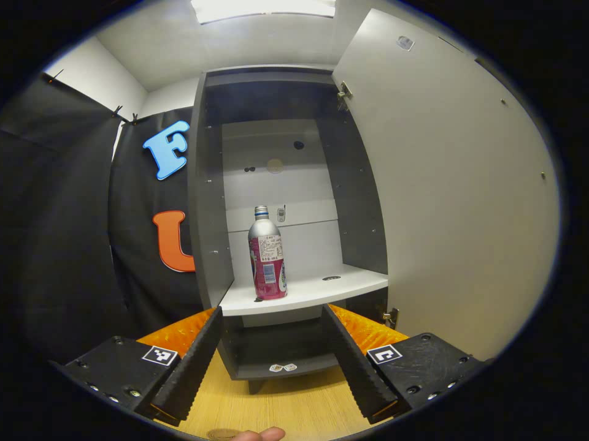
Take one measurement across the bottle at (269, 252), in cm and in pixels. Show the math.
True size: about 5.8 cm
Edge pixels: (250, 254), (282, 251)
Size in the image = sqrt((282 - 250)^2 + (254 - 251)^2) = 32 px
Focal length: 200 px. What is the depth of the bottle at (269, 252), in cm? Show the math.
Distance = focal length * true size / size in the image = 200 * 5.8 / 32 = 36.2 cm
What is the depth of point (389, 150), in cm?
28.2
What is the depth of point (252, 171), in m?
0.585
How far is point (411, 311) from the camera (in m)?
0.251
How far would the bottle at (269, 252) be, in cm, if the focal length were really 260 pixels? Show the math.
Distance = focal length * true size / size in the image = 260 * 5.8 / 32 = 47.1 cm
